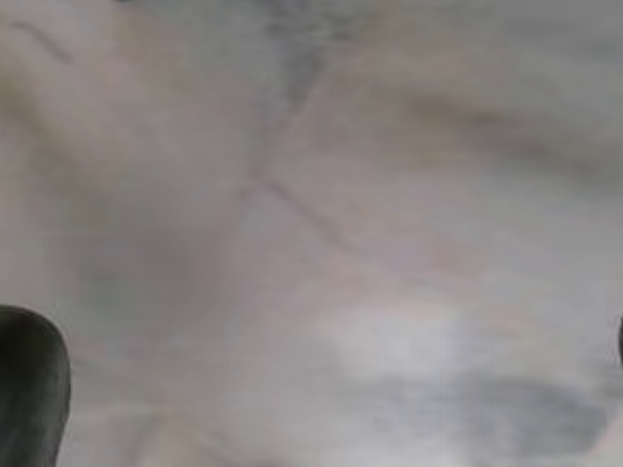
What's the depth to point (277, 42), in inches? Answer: 26.1 inches
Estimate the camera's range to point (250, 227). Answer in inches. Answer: 25.3 inches
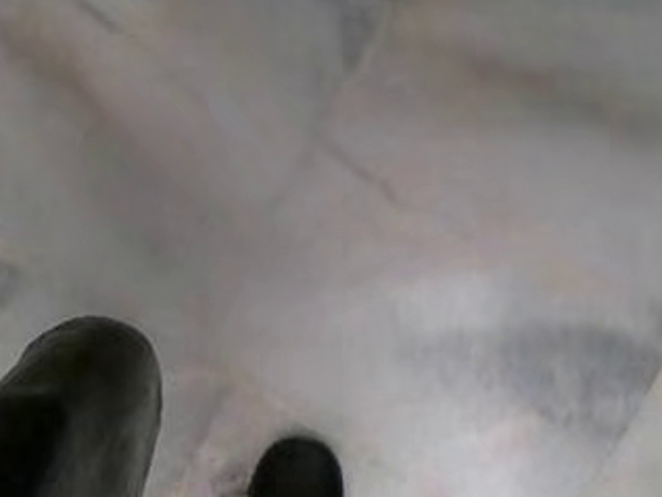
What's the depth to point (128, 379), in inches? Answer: 3.6 inches
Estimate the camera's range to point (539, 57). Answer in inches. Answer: 25.6 inches
